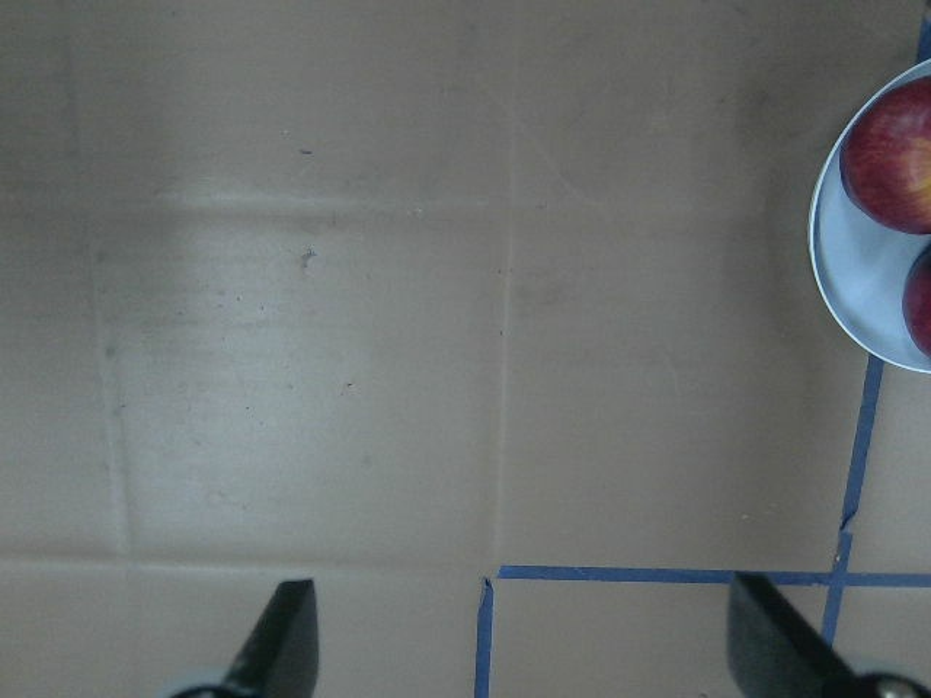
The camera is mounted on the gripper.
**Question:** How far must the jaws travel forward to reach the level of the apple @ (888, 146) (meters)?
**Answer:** 0.184 meters

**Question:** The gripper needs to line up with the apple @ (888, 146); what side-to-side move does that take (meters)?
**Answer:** Right 0.195 meters

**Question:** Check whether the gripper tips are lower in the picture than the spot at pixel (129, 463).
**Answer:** Yes

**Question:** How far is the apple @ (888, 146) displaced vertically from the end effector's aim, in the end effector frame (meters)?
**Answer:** Up 0.143 meters

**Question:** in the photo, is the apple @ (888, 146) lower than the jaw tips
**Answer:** No

